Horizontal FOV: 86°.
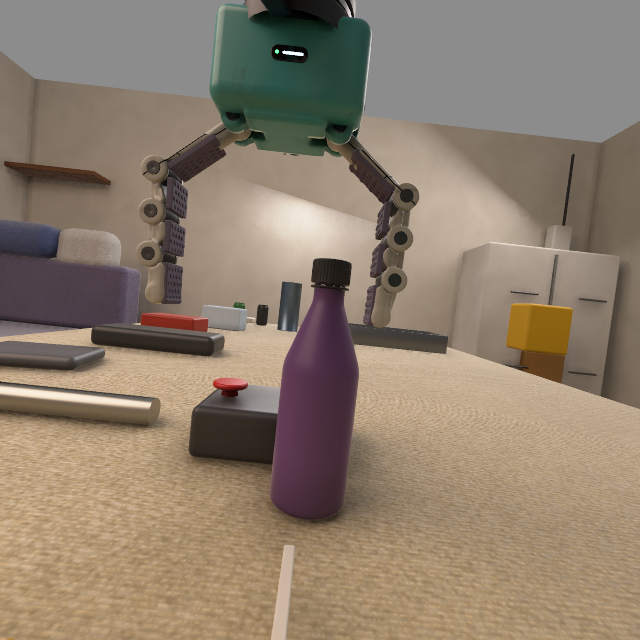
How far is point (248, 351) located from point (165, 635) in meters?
0.854

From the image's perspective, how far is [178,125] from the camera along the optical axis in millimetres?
3235

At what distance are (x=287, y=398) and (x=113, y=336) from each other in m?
0.746

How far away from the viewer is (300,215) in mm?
3277

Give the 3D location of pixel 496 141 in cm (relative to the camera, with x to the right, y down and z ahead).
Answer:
(167.2, -169.1, 325.7)

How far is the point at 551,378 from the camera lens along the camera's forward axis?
9.189ft

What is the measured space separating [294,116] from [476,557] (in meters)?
0.294

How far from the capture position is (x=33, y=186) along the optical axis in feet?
10.670

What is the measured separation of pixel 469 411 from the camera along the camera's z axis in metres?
0.596

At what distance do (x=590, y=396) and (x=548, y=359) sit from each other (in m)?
2.263

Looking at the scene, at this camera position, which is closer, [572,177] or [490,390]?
[490,390]

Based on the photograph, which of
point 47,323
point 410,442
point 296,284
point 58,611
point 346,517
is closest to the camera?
point 58,611

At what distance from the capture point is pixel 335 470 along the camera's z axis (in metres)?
0.248

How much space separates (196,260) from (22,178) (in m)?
1.747

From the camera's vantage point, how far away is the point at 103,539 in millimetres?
208

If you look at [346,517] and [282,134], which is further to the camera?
[346,517]

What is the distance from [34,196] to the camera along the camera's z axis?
10.683 feet

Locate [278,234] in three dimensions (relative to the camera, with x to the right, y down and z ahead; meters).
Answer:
(-0.396, -0.816, 3.284)

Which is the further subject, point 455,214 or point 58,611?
point 455,214

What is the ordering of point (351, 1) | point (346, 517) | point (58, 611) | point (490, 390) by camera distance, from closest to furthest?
point (58, 611) → point (351, 1) → point (346, 517) → point (490, 390)

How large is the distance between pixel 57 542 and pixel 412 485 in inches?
10.45

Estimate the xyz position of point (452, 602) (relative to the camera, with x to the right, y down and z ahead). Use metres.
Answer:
(0.073, 0.156, 0.190)

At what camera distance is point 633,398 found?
2.666 meters
